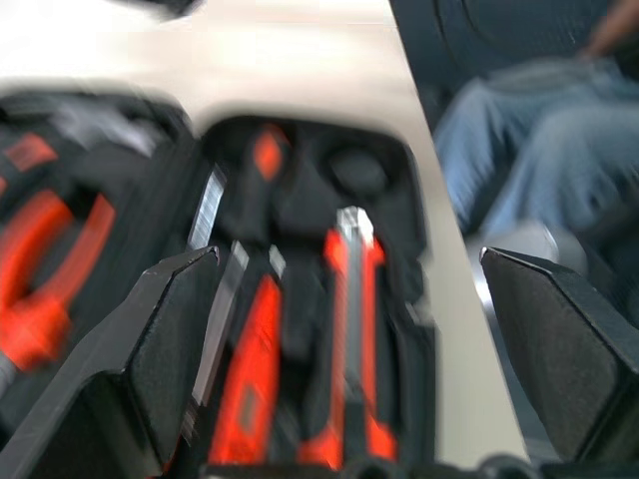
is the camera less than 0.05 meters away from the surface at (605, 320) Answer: no
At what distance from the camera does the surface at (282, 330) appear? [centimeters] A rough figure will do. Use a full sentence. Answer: The camera is separated from the surface at (282, 330) by 18 centimeters.
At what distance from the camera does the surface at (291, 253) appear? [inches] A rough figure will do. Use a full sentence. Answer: The surface at (291, 253) sits 8 inches from the camera.
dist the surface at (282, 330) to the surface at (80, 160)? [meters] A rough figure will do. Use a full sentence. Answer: The straight-line distance between the surface at (282, 330) and the surface at (80, 160) is 0.16 meters.
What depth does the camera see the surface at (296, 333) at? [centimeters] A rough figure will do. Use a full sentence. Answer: From the viewpoint of this photo, the surface at (296, 333) is 18 centimeters away.
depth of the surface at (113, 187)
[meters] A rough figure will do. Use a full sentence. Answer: Relative to the camera, the surface at (113, 187) sits at a depth of 0.22 meters.
